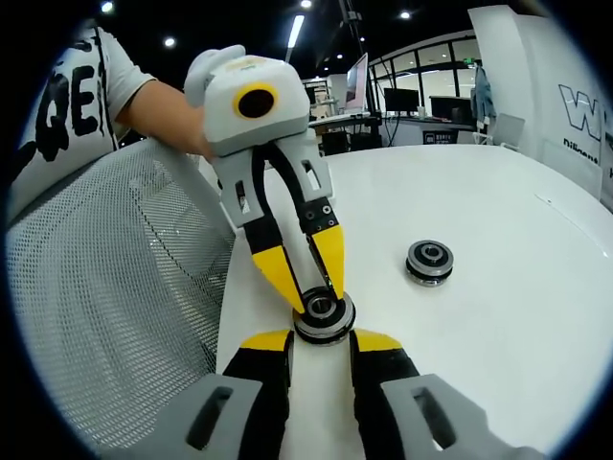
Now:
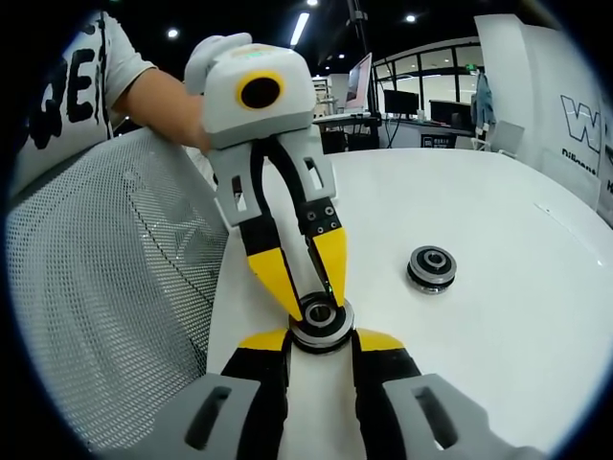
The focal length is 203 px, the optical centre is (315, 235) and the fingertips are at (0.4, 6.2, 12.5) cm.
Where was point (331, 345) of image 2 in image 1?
[332, 335]
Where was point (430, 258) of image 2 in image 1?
[427, 251]
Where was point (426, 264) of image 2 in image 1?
[423, 257]
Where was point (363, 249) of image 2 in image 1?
[362, 245]
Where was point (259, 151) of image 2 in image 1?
[259, 157]
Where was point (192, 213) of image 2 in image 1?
[198, 217]
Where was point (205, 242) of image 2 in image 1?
[212, 245]
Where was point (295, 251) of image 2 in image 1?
[297, 248]
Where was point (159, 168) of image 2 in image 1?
[165, 176]
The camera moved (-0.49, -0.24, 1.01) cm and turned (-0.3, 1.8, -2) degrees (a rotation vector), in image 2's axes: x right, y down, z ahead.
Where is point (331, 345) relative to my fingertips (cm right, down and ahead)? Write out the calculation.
Match in image 1: (332, 335)
Lens distortion: too large to triangulate
Estimated depth ≈ 10.8 cm
Right of the camera ≈ 1.0 cm
Down from the camera ≈ 6.5 cm
Offset = (right, down, depth) - fingertips = (1.0, 6.5, 10.8) - (0.4, 6.2, 12.5) = (0.6, 0.3, -1.7) cm
Between the fingers? yes
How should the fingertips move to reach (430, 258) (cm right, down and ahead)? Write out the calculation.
Match in image 1: (427, 251)
Lens distortion: too large to triangulate
Estimated depth ≈ 14.8 cm
Right of the camera ≈ 9.5 cm
Down from the camera ≈ 1.9 cm
Offset = (right, down, depth) - fingertips = (9.5, 1.9, 14.8) - (0.4, 6.2, 12.5) = (9.1, -4.3, 2.3) cm
Between the fingers? no
